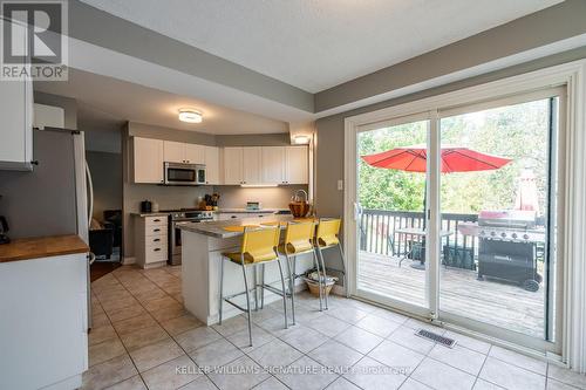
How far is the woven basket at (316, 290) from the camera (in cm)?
314.7
